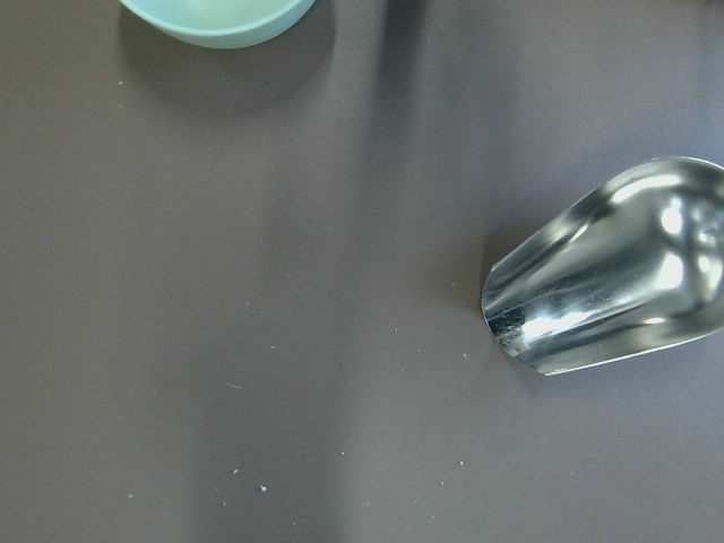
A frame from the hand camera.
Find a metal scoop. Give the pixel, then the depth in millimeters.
(610, 278), 291 mm
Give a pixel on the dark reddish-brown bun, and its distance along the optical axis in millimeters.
I can't tell, because I don't see any dark reddish-brown bun.
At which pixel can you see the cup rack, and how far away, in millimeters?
The camera can't see the cup rack from here.
